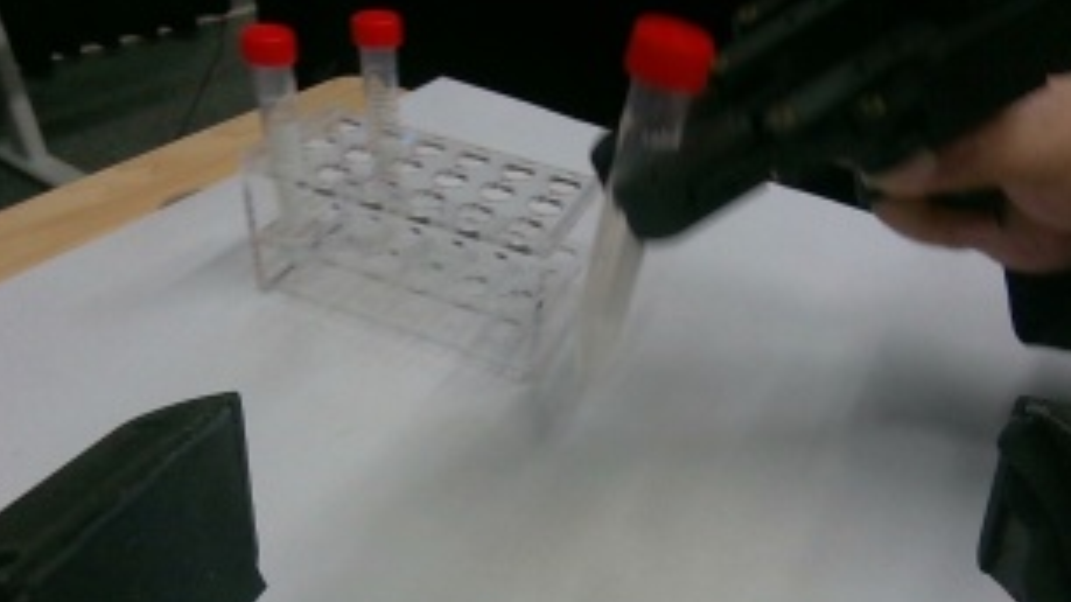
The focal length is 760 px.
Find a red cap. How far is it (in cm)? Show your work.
Position in the image: (673, 47)
Endpoints: (630, 40), (710, 66)
Span in pixels = √((710 - 630)² + (66 - 40)²) = 84 px
Real span ≈ 2.1 cm
Depth = focal length · real span / span in pixels = 760 · 2.1 / 84 = 19.0 cm
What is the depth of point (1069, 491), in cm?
7.5
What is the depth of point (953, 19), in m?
0.193
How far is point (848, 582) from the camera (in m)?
0.295
